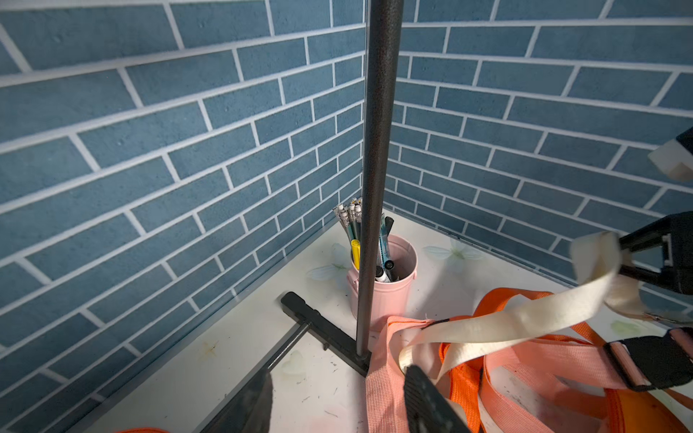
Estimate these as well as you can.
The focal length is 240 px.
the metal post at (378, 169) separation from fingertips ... 11.5 cm
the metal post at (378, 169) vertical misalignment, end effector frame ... up: 5.0 cm
